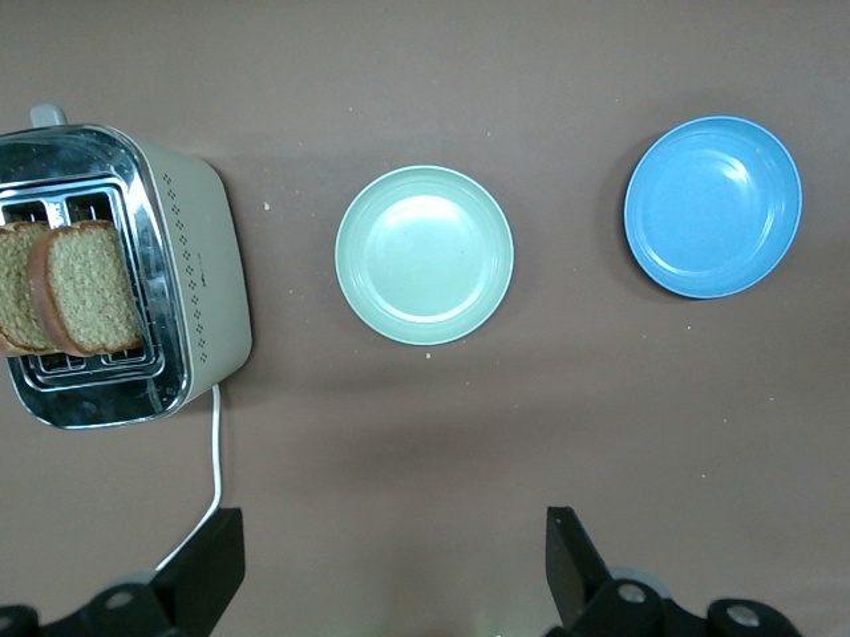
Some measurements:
Grasp planning: width of the blue plate seen at column 715, row 191?
A) 44mm
B) 92mm
C) 192mm
Answer: C
